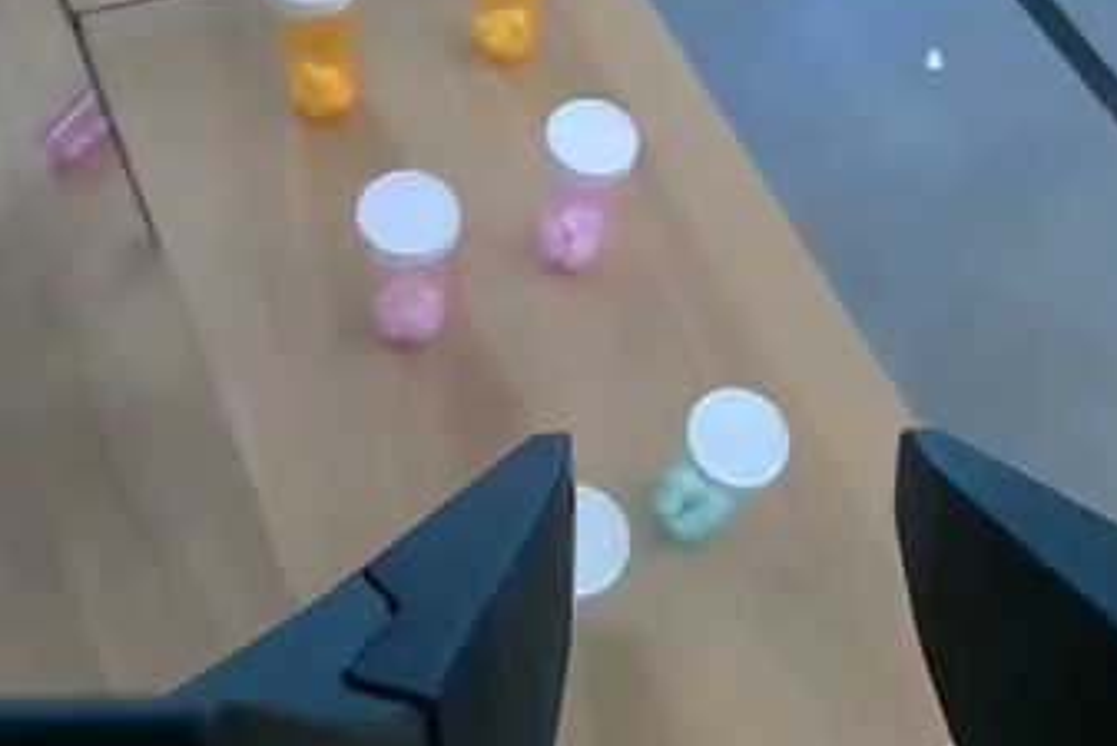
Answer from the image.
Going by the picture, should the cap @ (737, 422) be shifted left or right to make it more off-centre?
right
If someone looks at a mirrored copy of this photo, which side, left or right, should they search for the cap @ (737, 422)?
left
